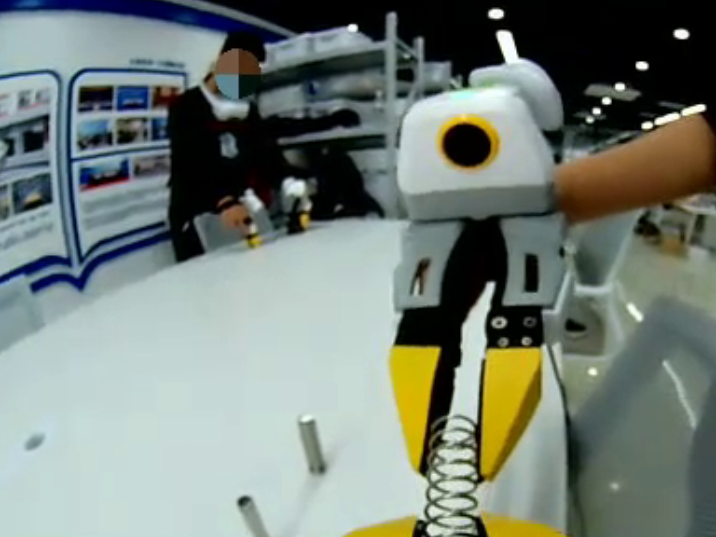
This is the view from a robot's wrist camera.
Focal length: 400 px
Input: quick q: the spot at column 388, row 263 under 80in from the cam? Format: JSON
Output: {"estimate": true}
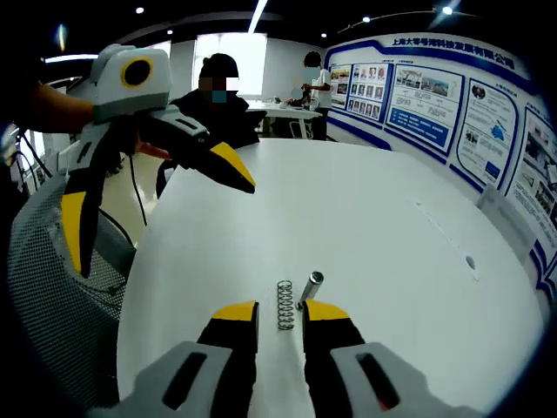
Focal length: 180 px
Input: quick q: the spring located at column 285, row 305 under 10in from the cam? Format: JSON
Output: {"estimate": true}
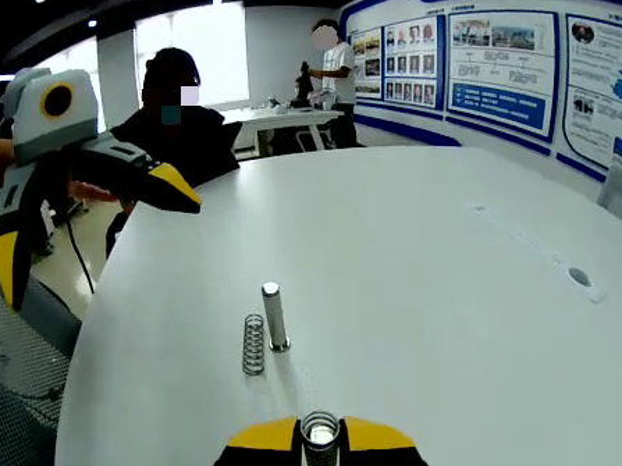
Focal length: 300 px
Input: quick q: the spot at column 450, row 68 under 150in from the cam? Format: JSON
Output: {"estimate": true}
